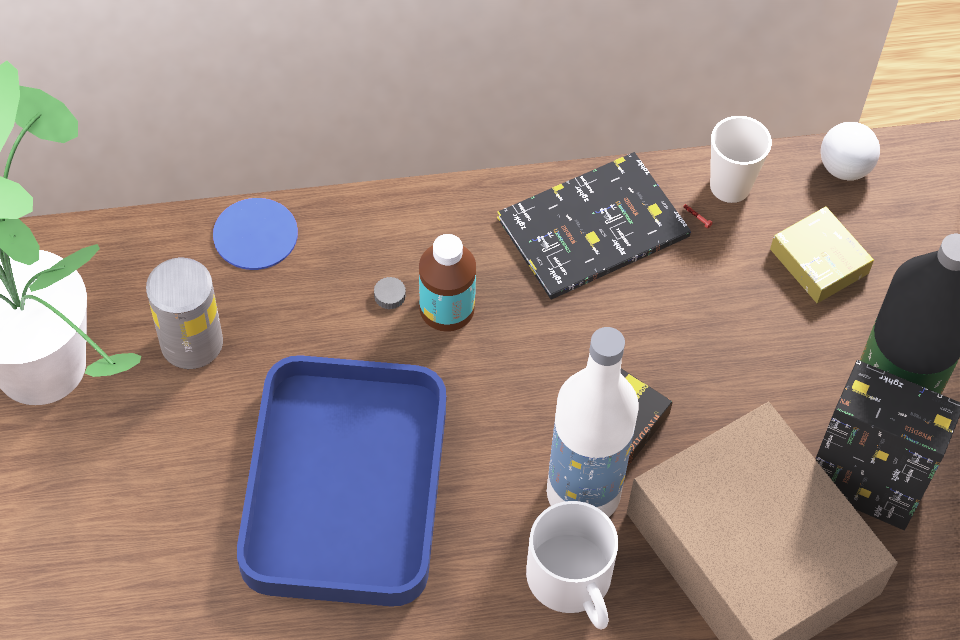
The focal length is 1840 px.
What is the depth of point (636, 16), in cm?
241.1
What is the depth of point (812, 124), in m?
2.679
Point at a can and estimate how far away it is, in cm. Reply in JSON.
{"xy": [185, 312], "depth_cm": 183.7}
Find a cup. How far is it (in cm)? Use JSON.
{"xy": [737, 156], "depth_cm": 206.4}
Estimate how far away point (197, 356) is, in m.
1.914
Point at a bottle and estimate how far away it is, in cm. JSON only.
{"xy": [447, 284], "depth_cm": 189.4}
